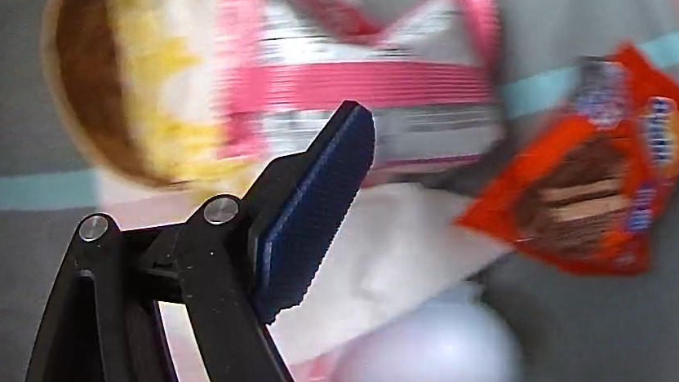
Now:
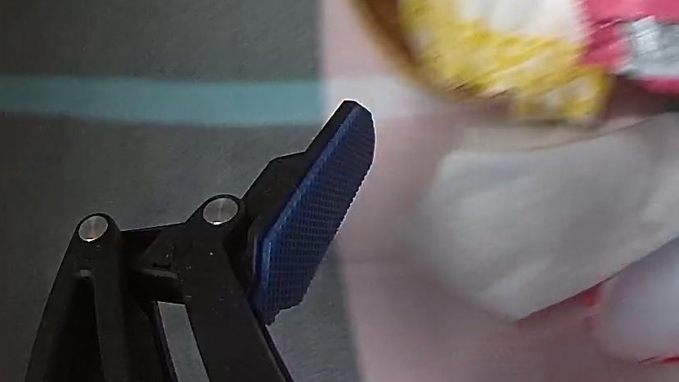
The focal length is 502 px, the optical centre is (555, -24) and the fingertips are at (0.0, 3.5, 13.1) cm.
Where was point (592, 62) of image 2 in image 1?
[240, 154]
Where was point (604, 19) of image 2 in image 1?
[241, 112]
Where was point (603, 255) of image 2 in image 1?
[321, 328]
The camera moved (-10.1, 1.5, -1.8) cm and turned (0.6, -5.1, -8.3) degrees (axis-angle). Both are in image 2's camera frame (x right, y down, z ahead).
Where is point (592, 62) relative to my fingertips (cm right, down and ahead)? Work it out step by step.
Same point in image 1: (240, 154)
Lens distortion: too large to triangulate
Estimated depth ≈ 14.6 cm
Right of the camera = (x − centre x) × depth / focal length = (592 − 555) × 14.6 / 502 = 1.1 cm
Down from the camera = (y − centre y) × depth / focal length = (62 − (-24)) × 14.6 / 502 = 2.5 cm
Offset = (right, down, depth) − fingertips = (1.1, 2.5, 14.6) − (0.0, 3.5, 13.1) = (1.1, -1.0, 1.5) cm
Between the fingers? no
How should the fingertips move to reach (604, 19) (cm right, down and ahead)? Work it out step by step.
Same point in image 1: (241, 112)
Lens distortion: too large to triangulate
Estimated depth ≈ 14.9 cm
Right of the camera = (x − centre x) × depth / focal length = (604 − 555) × 14.9 / 502 = 1.5 cm
Down from the camera = (y − centre y) × depth / focal length = (19 − (-24)) × 14.9 / 502 = 1.3 cm
Offset = (right, down, depth) − fingertips = (1.5, 1.3, 14.9) − (0.0, 3.5, 13.1) = (1.5, -2.2, 1.8) cm
Between the fingers? no
